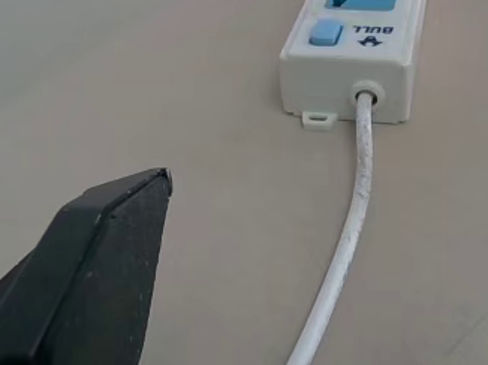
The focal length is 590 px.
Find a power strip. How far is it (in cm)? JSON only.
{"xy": [357, 32], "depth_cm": 25.2}
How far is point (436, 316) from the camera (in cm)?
18.2
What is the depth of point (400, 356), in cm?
17.2
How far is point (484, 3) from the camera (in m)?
0.332
